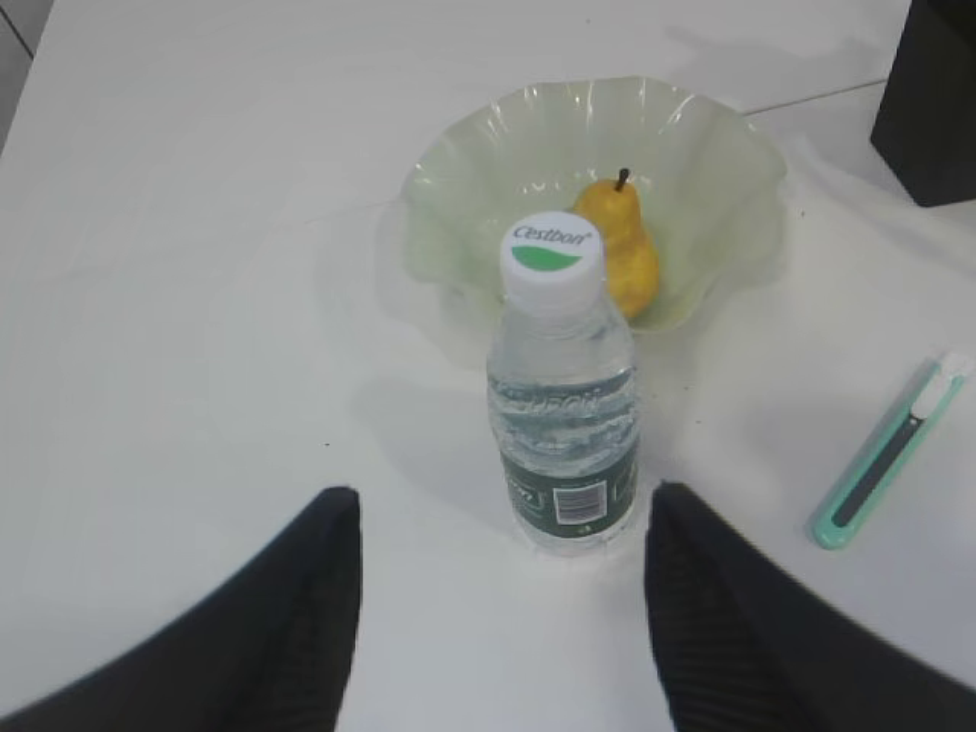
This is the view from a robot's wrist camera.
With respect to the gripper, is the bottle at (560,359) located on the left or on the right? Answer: right
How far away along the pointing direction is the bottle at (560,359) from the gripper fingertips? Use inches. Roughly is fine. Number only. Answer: 5
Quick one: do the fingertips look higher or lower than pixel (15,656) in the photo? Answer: higher
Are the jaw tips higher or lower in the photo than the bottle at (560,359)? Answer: lower
